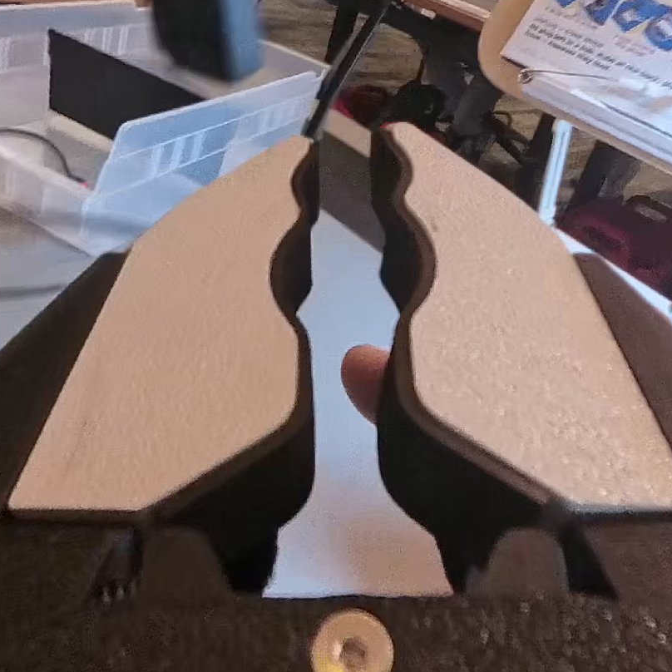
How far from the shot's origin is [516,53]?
1.665ft

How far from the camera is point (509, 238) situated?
0.097 meters

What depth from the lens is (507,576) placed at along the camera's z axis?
0.207 ft

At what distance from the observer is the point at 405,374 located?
0.261 ft

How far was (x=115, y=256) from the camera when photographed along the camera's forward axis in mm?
95

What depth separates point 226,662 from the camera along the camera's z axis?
56 millimetres

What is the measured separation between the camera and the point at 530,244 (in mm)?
96

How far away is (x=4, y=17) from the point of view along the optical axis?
497 mm
